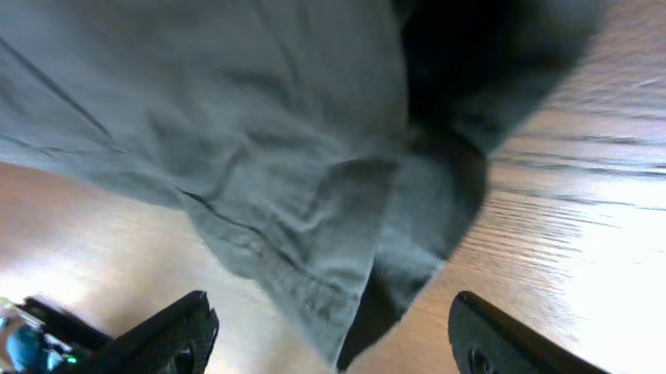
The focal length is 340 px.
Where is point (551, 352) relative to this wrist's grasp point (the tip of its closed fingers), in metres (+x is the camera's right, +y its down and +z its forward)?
(0.040, -0.005, -0.035)

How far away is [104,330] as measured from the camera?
1.465 ft

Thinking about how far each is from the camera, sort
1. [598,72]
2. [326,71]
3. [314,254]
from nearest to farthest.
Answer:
[598,72] → [326,71] → [314,254]

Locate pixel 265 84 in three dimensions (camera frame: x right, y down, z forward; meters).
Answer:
(-0.025, -0.040, 0.132)

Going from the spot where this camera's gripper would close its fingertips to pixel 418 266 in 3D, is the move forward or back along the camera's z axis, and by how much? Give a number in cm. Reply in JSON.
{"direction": "forward", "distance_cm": 4.7}

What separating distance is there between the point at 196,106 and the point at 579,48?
14.5cm

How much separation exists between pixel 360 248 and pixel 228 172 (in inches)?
2.98

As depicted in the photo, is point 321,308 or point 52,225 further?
point 52,225

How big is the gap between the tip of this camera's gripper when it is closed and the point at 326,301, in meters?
0.09

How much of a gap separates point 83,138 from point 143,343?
0.685 ft

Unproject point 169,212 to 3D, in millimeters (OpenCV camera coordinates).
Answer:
(-104, 17, 217)

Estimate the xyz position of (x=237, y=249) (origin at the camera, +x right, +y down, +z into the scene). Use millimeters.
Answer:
(-53, 37, 195)

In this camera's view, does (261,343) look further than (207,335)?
Yes

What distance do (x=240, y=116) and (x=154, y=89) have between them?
53mm

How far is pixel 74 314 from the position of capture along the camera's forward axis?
475 mm

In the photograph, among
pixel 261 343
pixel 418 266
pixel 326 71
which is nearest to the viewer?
pixel 326 71

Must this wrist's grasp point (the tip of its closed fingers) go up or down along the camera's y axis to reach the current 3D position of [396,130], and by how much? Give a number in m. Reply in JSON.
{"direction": "up", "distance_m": 0.054}

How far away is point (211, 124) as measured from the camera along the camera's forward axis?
6.23 inches

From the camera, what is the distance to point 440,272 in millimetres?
142

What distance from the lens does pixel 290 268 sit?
0.18 metres

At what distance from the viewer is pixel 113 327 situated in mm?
417

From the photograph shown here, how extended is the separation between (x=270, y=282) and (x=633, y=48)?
0.18 meters

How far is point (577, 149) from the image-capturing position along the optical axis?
9.8 centimetres

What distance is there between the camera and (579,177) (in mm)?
101

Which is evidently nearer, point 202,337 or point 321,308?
point 202,337

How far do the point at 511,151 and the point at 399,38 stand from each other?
5.0 centimetres

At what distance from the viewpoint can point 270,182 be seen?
6.22 inches
